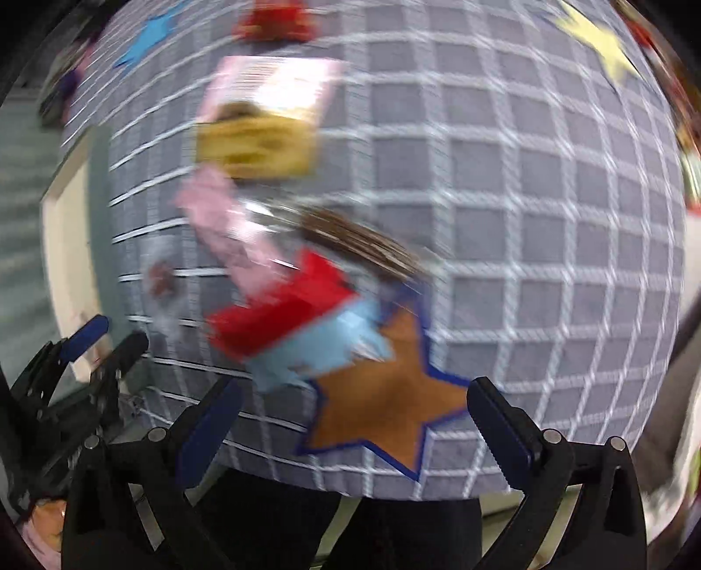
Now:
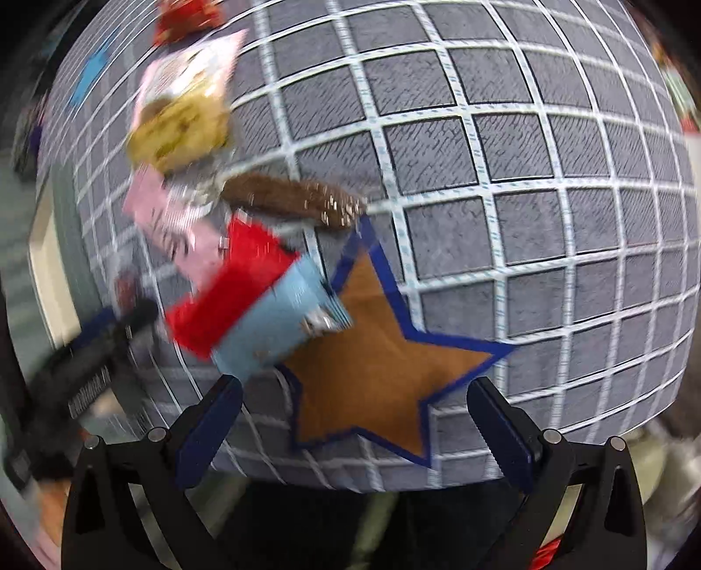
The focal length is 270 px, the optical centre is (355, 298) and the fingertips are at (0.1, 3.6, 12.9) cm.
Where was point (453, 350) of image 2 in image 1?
[459, 388]
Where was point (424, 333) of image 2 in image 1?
[442, 373]
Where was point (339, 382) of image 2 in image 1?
[360, 401]
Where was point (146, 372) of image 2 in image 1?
[161, 361]
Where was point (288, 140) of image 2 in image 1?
[364, 189]
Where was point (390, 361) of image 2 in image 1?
[407, 390]
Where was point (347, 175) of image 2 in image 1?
[408, 234]
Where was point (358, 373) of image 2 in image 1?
[378, 396]
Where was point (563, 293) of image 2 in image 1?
[551, 356]
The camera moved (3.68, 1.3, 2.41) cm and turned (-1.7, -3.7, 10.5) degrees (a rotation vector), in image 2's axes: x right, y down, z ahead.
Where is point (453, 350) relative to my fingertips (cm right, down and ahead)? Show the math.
In image 1: (459, 388)
Lens distortion: too large to triangulate
Depth by eye ≈ 13.2 cm
Right of the camera ≈ 5.1 cm
Down from the camera ≈ 2.7 cm
Offset = (right, down, depth) - fingertips = (5.1, 2.7, 13.2) - (0.1, 3.6, 12.9) = (5.0, -0.9, 0.3) cm
Would closing now pinch that exact spot? maybe
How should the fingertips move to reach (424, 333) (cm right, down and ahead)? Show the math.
In image 1: (442, 373)
Lens distortion: too large to triangulate
Depth by eye ≈ 13.3 cm
Right of the camera = (x - centre x) · depth / focal length = (424 - 355) · 13.3 / 270 = 3.4 cm
Down from the camera = (y - centre y) · depth / focal length = (333 - 298) · 13.3 / 270 = 1.7 cm
Offset = (right, down, depth) - fingertips = (3.4, 1.7, 13.3) - (0.1, 3.6, 12.9) = (3.3, -1.9, 0.4) cm
Would closing now pinch that exact spot? maybe
